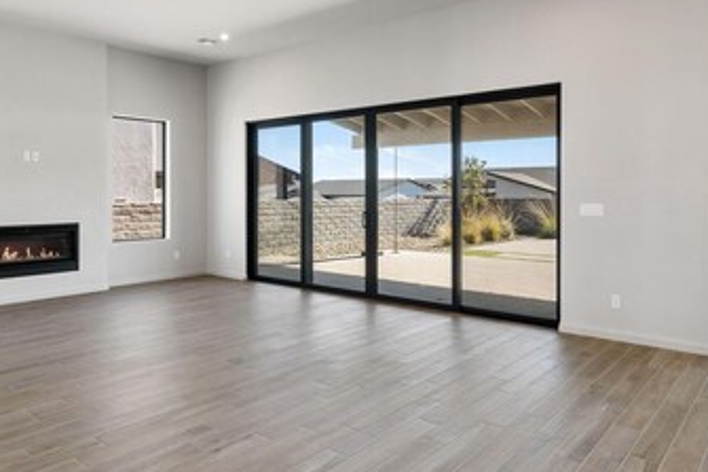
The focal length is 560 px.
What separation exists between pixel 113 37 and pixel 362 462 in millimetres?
6190

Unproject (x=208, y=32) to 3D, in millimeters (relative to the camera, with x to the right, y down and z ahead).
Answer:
(-1748, -2461, 6574)

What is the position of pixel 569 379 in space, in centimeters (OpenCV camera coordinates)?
(147, 96, 390)

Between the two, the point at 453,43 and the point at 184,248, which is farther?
the point at 184,248

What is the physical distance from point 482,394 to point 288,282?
4.41 m

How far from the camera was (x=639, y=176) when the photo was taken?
465 cm

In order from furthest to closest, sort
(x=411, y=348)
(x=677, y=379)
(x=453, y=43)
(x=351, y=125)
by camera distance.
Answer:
(x=351, y=125) > (x=453, y=43) > (x=411, y=348) > (x=677, y=379)

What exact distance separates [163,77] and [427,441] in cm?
677

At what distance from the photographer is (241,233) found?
8.14 m

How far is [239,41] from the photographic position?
696 cm

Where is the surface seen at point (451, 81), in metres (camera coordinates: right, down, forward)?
(1.03, -1.64, 5.75)

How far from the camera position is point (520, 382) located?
152 inches

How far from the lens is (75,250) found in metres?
7.08

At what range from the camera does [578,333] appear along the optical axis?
506 centimetres

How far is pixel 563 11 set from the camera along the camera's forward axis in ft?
16.1

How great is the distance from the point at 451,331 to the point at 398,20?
11.3 ft

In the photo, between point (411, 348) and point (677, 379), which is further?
point (411, 348)

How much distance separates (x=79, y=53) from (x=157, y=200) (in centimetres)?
223

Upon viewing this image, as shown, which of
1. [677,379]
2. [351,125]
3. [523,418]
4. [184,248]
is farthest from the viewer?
[184,248]

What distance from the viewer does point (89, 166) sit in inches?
279

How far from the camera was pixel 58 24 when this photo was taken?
631 centimetres

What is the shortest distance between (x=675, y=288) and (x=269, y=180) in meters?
5.24
